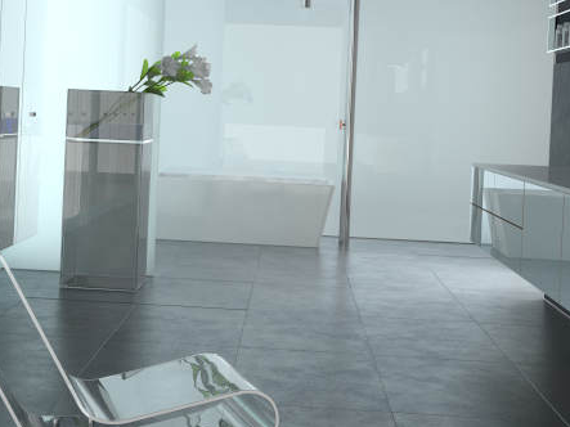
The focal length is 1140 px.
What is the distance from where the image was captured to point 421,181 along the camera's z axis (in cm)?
1305

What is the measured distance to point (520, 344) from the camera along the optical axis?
7.35m

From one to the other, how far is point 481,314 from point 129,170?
276 centimetres

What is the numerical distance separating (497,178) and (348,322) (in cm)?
140

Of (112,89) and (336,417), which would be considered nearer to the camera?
(336,417)

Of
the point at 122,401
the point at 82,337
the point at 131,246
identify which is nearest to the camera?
the point at 122,401

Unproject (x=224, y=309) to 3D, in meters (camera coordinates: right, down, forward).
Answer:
(-0.42, 0.66, 8.00)

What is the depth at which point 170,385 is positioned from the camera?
453 centimetres

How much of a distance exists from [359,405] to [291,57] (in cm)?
785

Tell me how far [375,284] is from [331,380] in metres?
3.52

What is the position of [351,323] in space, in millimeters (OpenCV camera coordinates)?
(440, 727, 7726)

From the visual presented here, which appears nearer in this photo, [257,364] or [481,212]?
[257,364]

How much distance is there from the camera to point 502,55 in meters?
12.9

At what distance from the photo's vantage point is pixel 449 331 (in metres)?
7.65

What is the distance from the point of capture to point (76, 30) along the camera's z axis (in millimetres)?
9123

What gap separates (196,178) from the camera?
1197cm

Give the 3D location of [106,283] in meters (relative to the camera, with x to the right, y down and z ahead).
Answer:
(-1.33, 0.52, 8.50)

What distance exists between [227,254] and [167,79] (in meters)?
2.99

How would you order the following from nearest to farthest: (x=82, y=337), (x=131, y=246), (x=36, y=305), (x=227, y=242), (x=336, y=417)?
(x=336, y=417), (x=82, y=337), (x=36, y=305), (x=131, y=246), (x=227, y=242)

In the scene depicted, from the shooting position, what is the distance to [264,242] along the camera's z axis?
11.9 metres

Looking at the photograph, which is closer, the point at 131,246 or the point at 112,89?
the point at 131,246

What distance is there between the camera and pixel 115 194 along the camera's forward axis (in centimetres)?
844

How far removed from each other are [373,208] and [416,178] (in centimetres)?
59
